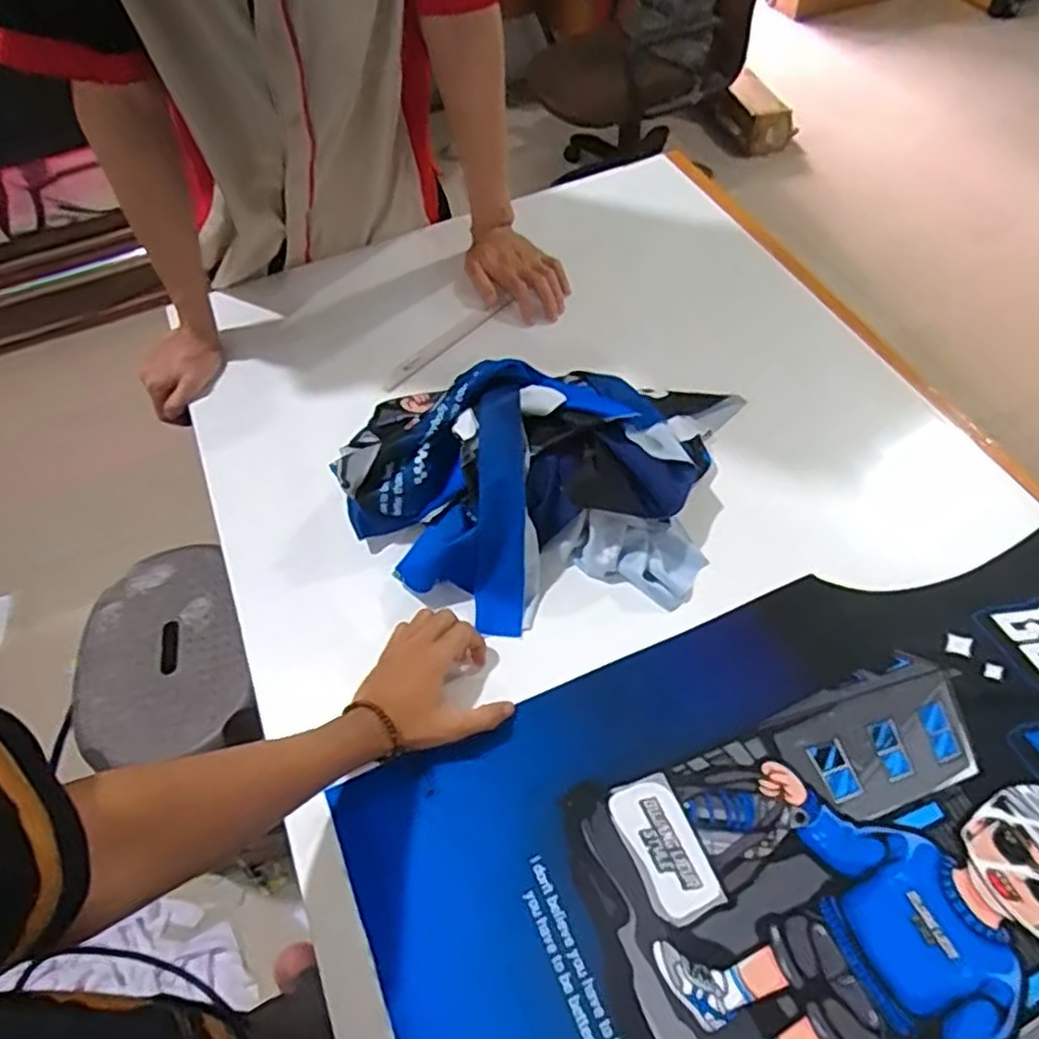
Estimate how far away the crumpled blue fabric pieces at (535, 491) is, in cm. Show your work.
Edges: (331, 465), (711, 465)
Actual span ≈ 37.1 cm
Apparent span = 711 - 331 = 380 px
Focal length ≈ 720 px
Distance from the camera = focal length × actual span / apparent span = 720 × 37.1 / 380 = 70.3 cm
